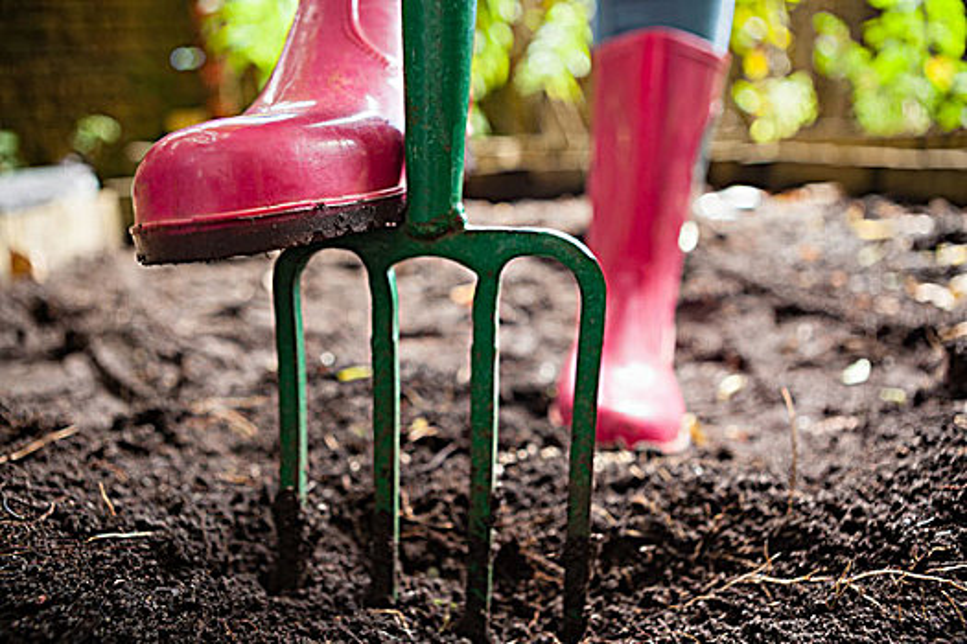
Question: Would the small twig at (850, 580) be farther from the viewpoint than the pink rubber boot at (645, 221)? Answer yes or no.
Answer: No

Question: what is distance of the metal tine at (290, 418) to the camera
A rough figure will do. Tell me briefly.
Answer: It's 75 cm away.

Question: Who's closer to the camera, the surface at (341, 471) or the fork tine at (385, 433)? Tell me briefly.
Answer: I'd say the fork tine at (385, 433).

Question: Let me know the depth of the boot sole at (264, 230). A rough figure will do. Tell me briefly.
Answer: The boot sole at (264, 230) sits about 64 cm away.

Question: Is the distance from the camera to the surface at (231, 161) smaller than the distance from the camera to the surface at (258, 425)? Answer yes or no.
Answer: Yes

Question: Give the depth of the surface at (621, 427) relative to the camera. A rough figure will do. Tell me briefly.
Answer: The surface at (621, 427) sits about 91 cm away.

